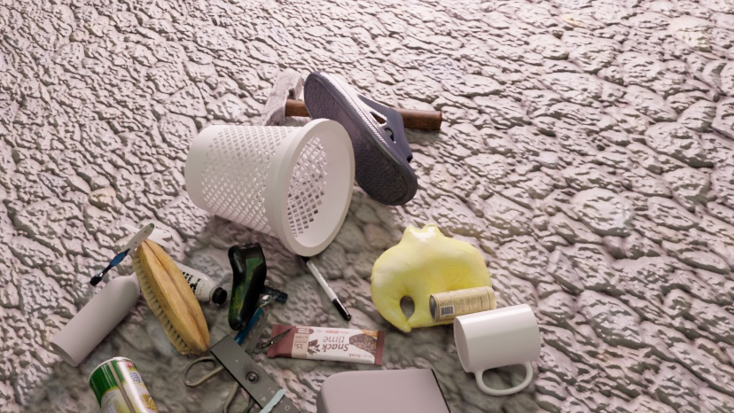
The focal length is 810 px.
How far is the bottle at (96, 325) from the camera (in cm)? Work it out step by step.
Edge pixels: (137, 278), (60, 356)
Real size parallel to the image plane: about 16.1 cm
Apparent size = sqrt((137 - 60)^2 + (356 - 278)^2) = 110 px
Distance = focal length * real size / apparent size = 810 * 16.1 / 110 = 118.6 cm
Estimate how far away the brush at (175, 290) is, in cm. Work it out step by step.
Edge pixels: (139, 243), (203, 353)
Real size parallel to the image plane: about 18.2 cm
Apparent size = sqrt((203 - 139)^2 + (353 - 243)^2) = 127 px
Distance = focal length * real size / apparent size = 810 * 18.2 / 127 = 116.1 cm
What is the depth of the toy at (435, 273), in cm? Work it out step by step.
Edge pixels: (389, 323), (469, 243)
Real size parallel to the image plane: about 15.7 cm
Apparent size = sqrt((469 - 389)^2 + (323 - 243)^2) = 113 px
Distance = focal length * real size / apparent size = 810 * 15.7 / 113 = 112.5 cm
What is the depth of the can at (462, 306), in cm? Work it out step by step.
Edge pixels: (429, 310), (495, 299)
Real size parallel to the image plane: about 8.9 cm
Apparent size = sqrt((495 - 429)^2 + (310 - 299)^2) = 67 px
Distance = focal length * real size / apparent size = 810 * 8.9 / 67 = 107.6 cm
